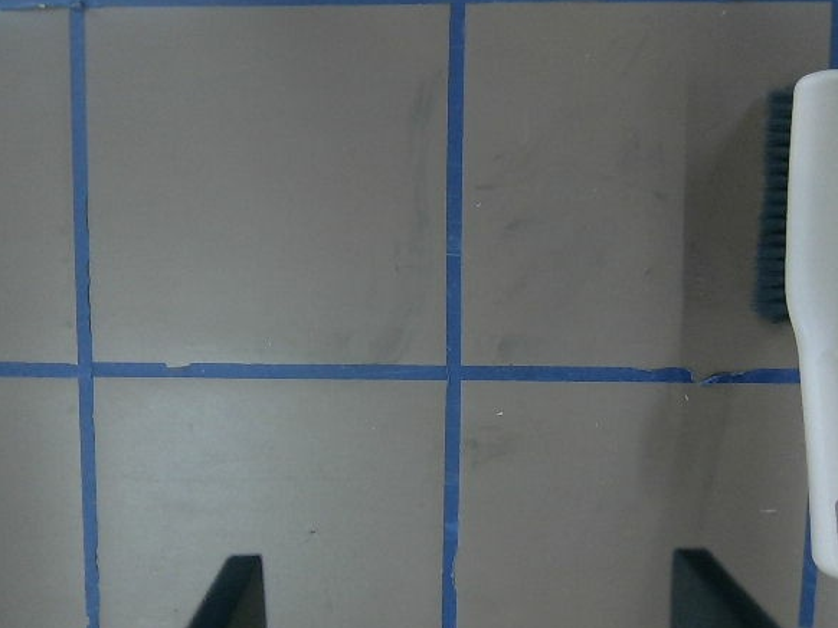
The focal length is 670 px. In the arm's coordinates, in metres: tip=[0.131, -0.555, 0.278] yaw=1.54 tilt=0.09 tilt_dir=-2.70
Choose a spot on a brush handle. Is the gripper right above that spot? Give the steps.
Brush handle: pixel (830, 98)
Where the gripper would land: (451, 406)
Error right in the image ≈ 0.210 m
Error up in the image ≈ 0.176 m
Image right, in the arm's axes = (cos(yaw), sin(yaw)) = (cos(1.54), sin(1.54)) = (0.031, 1.000)
Image up, in the arm's axes = (-sin(yaw), cos(yaw)) = (-1.000, 0.031)
Move = error right * image right + error up * image up = 0.210 * (0.031, 1.000) + 0.176 * (-1.000, 0.031) = (-0.169, 0.215) m
Goal = tip + move = (0.131, -0.555) + (-0.169, 0.215) = (-0.038, -0.340) m
Length of the move = sqrt((-0.169)^2 + 0.215^2) = 0.273 m
Lined up (within 0.02 m)? 0.273 >= 0.02, so no
